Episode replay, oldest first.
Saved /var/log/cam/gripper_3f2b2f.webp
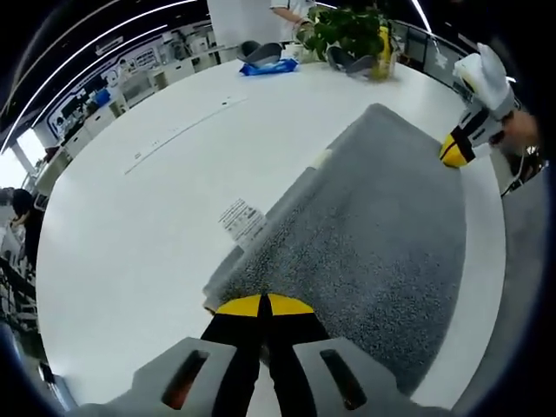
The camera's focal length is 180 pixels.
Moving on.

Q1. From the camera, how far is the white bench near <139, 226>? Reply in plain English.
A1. It's roughly 17 centimeters from the lens.

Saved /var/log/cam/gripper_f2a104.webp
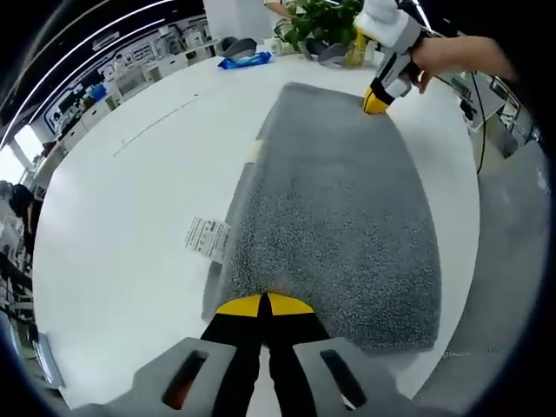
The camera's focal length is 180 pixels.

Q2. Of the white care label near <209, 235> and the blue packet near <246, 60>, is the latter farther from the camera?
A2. Yes.

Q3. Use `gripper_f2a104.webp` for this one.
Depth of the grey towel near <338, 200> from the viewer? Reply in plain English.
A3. 15 centimeters.

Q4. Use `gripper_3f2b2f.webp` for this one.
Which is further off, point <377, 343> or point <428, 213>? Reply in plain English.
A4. It would be point <428, 213>.

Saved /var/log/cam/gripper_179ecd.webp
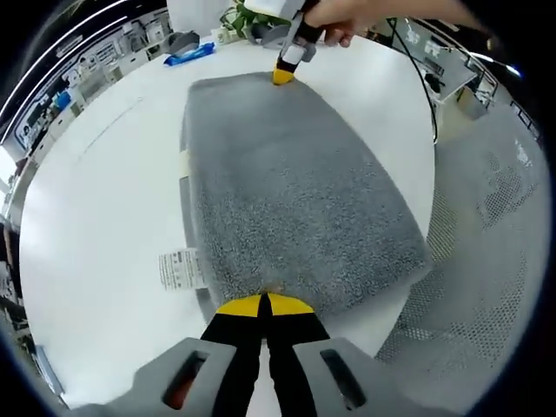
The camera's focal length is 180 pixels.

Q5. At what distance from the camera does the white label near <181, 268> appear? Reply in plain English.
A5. The white label near <181, 268> sits about 12 centimeters away.

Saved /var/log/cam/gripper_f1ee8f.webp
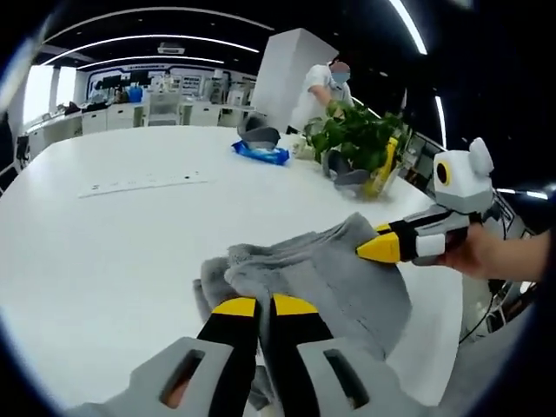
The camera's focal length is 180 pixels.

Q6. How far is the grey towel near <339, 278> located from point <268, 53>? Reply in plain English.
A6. Straight line: 424 centimeters.

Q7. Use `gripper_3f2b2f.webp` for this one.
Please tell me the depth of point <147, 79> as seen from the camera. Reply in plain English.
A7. Roughly 146 centimeters.

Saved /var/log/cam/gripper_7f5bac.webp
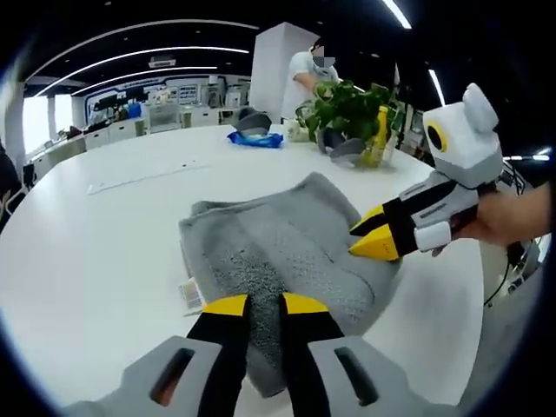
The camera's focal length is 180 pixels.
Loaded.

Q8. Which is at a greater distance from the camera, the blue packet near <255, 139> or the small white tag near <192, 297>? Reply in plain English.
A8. the blue packet

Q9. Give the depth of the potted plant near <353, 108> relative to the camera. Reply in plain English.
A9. It's 47 centimeters away.

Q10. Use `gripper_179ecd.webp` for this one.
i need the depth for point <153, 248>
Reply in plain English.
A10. About 14 centimeters.

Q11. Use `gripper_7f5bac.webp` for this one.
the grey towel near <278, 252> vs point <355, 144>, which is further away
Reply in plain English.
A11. Point <355, 144>, by depth.

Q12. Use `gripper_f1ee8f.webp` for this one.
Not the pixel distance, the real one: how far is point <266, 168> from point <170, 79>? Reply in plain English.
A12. 585 centimeters

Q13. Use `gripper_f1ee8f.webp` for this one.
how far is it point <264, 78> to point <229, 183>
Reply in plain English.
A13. Roughly 365 centimeters.

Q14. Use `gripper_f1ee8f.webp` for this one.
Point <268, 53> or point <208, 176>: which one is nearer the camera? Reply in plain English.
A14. Point <208, 176>, it seems.

